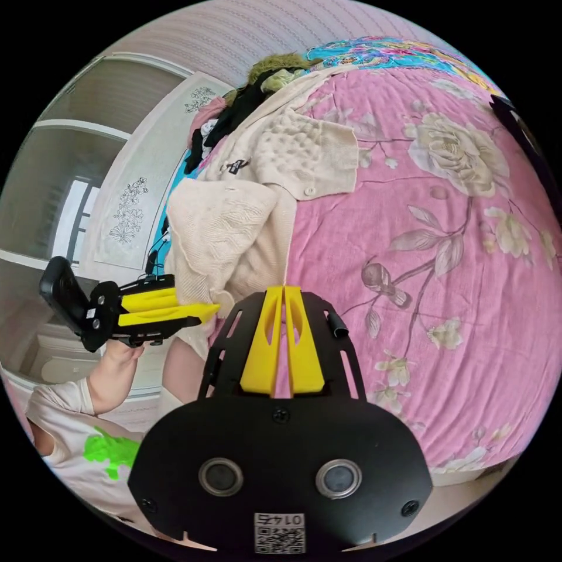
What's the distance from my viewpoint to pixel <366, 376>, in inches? 5.9 inches.
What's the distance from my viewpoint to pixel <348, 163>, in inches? 8.0 inches.
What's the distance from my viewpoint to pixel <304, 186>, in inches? 9.3 inches.
